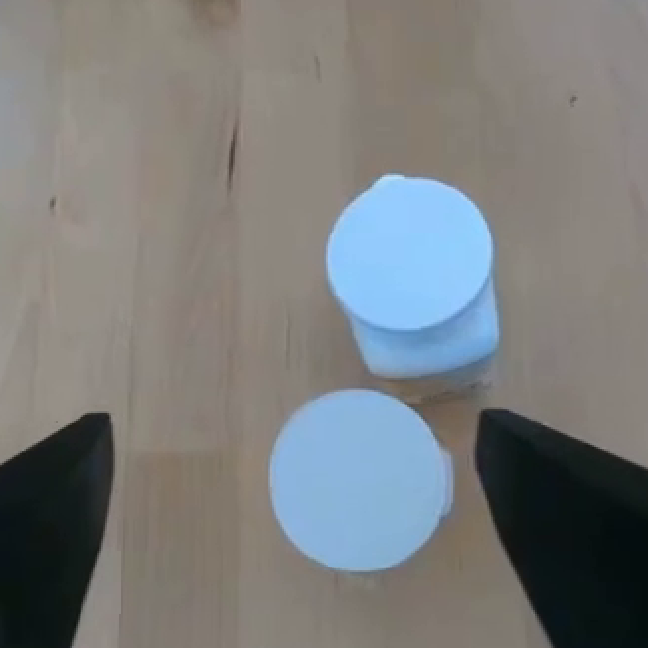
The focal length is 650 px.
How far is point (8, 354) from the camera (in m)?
0.286
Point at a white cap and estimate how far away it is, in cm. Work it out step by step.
Position in the image: (360, 462)
Edges: (293, 416), (422, 545)
Apparent size = √((422 - 293)² + (545 - 416)²) = 182 px
Real size ≈ 4.4 cm
Distance from the camera = focal length × real size / apparent size = 650 × 4.4 / 182 = 15.7 cm
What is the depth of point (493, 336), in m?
0.166
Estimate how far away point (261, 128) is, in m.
0.271
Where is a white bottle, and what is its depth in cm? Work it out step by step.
Position in the image: (410, 239)
Edges: (334, 292), (491, 283)
Apparent size = √((491 - 334)² + (292 - 283)²) = 157 px
Real size ≈ 3.5 cm
Distance from the camera = focal length × real size / apparent size = 650 × 3.5 / 157 = 14.5 cm
